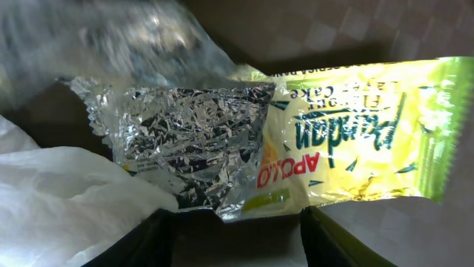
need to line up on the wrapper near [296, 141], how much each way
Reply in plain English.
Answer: Needs 2.3 cm right and 3.0 cm up to point at the wrapper near [296, 141].
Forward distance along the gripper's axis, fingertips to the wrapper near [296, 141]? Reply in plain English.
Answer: Around 0.9 cm forward.
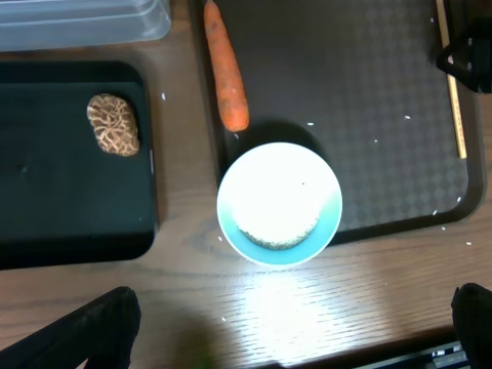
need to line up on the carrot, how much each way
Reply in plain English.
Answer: Needs 6.9 cm left and 2.7 cm up to point at the carrot.
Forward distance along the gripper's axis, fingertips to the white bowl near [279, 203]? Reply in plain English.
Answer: Around 24.0 cm forward.
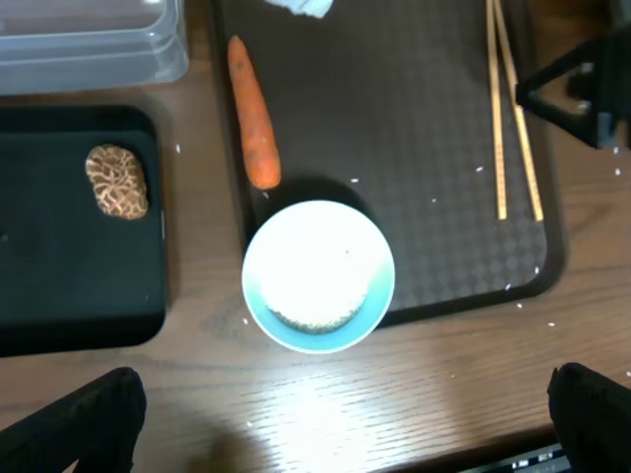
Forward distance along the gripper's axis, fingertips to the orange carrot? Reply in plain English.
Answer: Around 28.5 cm forward.
